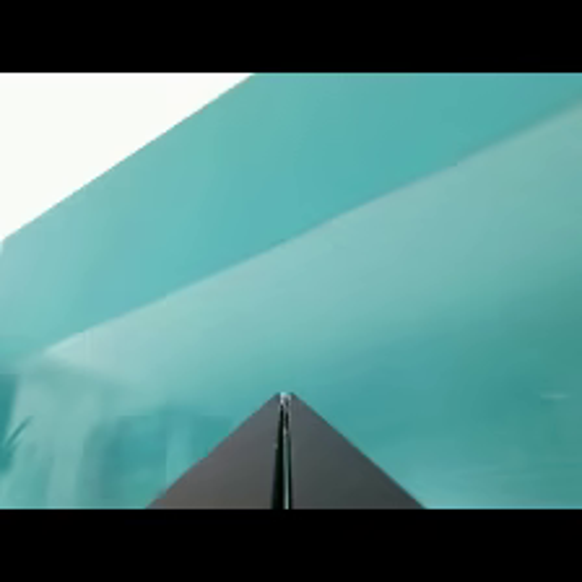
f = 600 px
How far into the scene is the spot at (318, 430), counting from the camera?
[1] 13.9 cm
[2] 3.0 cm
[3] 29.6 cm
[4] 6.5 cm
[1] 13.9 cm
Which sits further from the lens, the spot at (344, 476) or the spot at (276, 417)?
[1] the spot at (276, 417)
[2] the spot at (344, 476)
[1] the spot at (276, 417)
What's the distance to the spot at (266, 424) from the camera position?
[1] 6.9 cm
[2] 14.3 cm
[2] 14.3 cm
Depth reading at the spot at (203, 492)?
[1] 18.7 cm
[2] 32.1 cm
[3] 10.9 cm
[3] 10.9 cm
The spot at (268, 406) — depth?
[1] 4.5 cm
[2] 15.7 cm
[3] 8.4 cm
[2] 15.7 cm
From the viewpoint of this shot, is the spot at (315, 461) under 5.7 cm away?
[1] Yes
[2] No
[2] No
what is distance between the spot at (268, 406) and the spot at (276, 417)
0.9 cm
